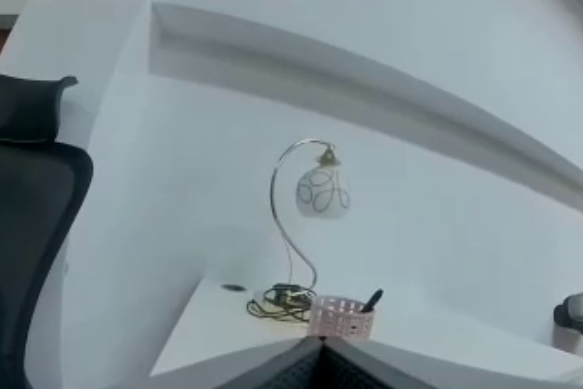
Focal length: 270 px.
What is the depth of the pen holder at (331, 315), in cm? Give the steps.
True span ≈ 8.4 cm
Edges: (309, 314), (373, 320)
Apparent span = √((373 - 309)² + (320 - 314)²) = 64 px
Distance from the camera = focal length · true span / apparent span = 270 · 8.4 / 64 = 35.4 cm
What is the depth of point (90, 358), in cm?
59.7
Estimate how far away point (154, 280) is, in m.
0.711
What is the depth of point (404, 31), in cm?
83.9
